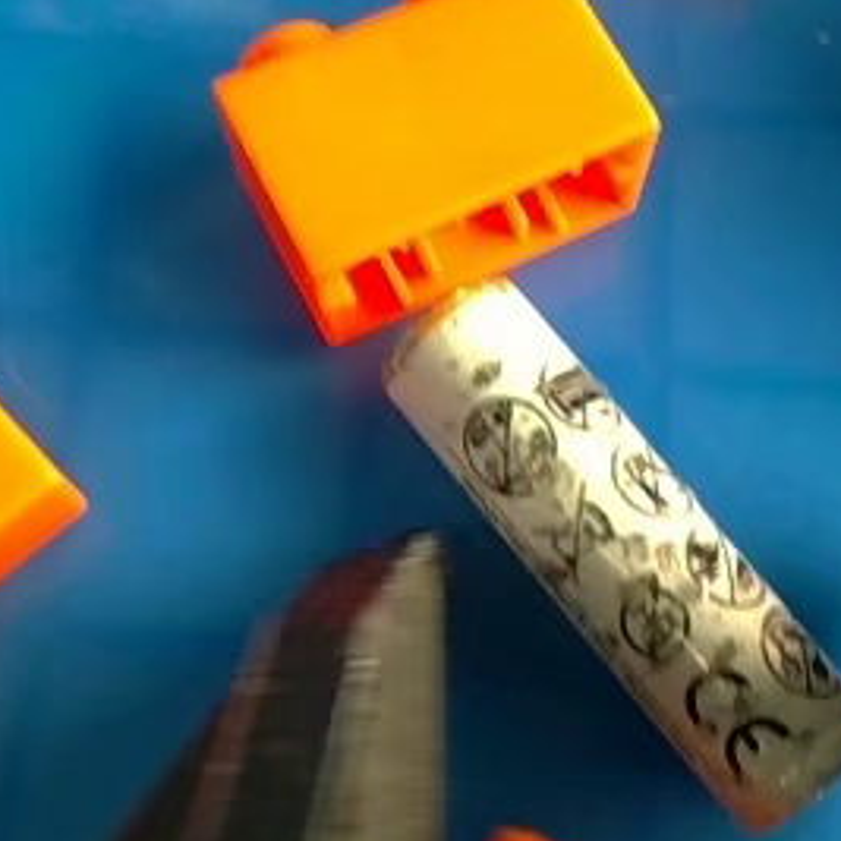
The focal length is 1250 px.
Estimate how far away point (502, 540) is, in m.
0.114
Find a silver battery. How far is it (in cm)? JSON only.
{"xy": [502, 401], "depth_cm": 10.4}
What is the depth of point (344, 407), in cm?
11.6
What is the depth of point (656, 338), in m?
0.121
